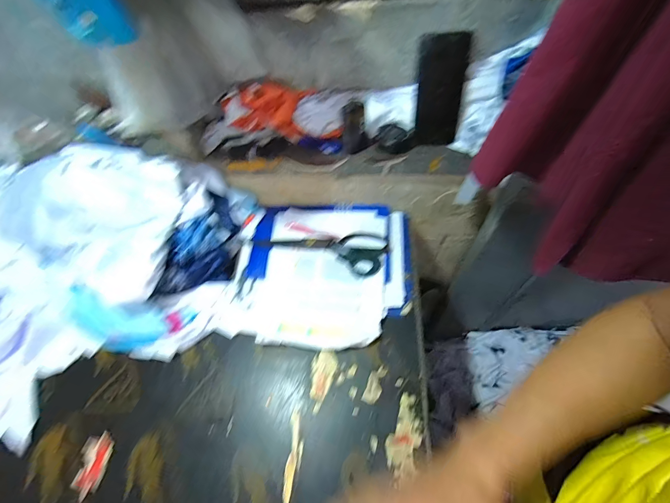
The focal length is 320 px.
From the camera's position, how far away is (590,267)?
1.412 ft

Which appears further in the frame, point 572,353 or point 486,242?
point 486,242

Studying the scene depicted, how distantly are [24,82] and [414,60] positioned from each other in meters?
0.674

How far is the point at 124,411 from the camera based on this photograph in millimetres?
551

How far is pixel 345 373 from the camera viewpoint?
546 mm

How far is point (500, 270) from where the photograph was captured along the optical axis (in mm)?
742

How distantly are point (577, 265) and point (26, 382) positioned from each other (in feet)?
3.012

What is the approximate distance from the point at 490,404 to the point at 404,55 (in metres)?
1.019

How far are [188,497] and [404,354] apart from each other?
395 mm

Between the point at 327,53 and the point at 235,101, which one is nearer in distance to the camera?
the point at 327,53

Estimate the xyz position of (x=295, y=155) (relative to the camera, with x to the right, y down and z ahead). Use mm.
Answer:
(-73, -178, 595)

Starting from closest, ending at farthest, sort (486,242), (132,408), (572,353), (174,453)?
(572,353) → (174,453) → (132,408) → (486,242)

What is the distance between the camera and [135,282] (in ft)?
1.826

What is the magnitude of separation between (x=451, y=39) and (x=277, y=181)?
1.228 feet

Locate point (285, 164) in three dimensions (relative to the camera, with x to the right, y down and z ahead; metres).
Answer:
(-0.092, -0.162, 0.600)

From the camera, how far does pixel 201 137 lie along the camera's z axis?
59.3cm

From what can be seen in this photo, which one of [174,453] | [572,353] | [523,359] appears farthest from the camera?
[523,359]

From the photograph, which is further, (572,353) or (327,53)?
(327,53)

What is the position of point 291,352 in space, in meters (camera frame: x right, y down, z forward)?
(-0.079, 0.183, 0.579)

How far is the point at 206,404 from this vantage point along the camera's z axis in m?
0.540

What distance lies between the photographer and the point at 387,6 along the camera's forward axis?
0.432 metres

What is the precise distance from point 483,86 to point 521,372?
85.4 centimetres

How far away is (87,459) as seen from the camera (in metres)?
0.511
